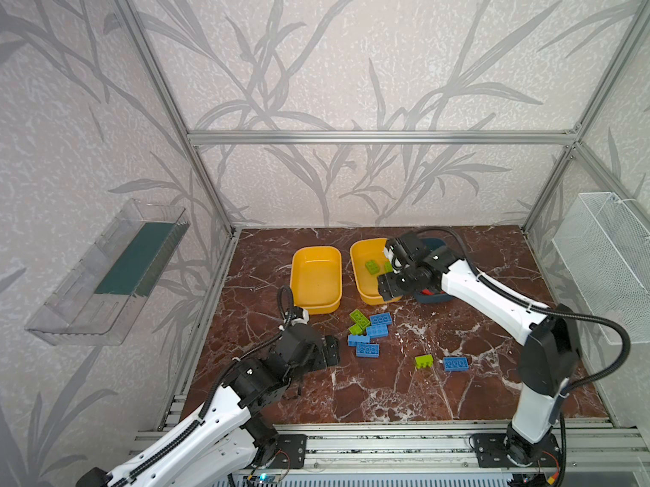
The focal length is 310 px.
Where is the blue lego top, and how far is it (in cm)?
(378, 319), 95.5 cm
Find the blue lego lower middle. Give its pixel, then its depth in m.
(363, 350), 0.901 m
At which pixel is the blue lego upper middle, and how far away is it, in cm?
(376, 329), 93.9 cm
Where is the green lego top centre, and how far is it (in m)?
(361, 321), 0.953 m
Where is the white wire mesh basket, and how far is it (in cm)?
(645, 299), 61.3 cm
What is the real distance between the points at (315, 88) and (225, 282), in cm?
68.4
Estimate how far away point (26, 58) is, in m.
0.526
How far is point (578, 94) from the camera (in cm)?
88.7
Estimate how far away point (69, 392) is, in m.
0.606
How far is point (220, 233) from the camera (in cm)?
122.9
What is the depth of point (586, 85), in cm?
86.4
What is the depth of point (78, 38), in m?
0.622
